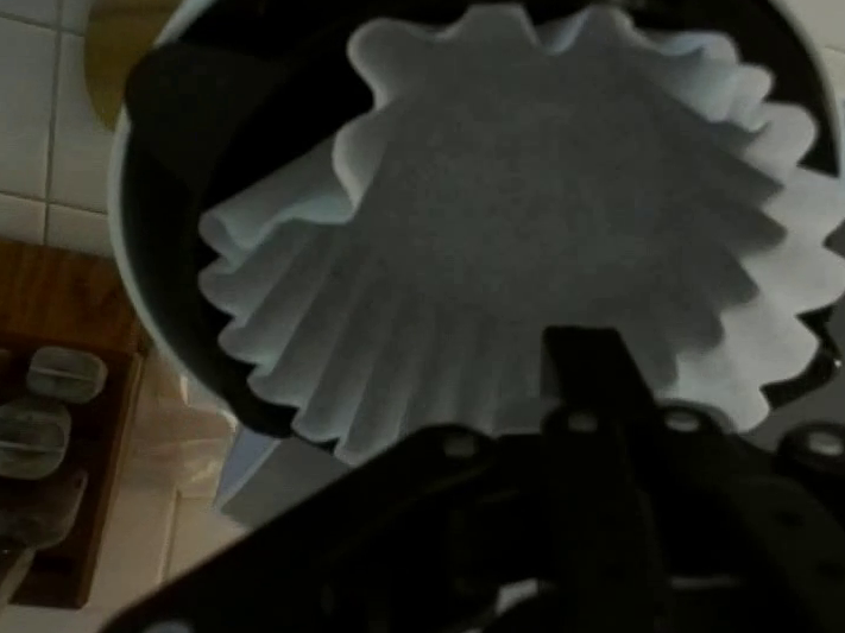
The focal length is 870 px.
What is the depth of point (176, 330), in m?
0.193
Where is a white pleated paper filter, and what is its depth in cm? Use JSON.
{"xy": [565, 183], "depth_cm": 20.2}
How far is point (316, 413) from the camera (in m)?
0.202
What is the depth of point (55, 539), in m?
0.291
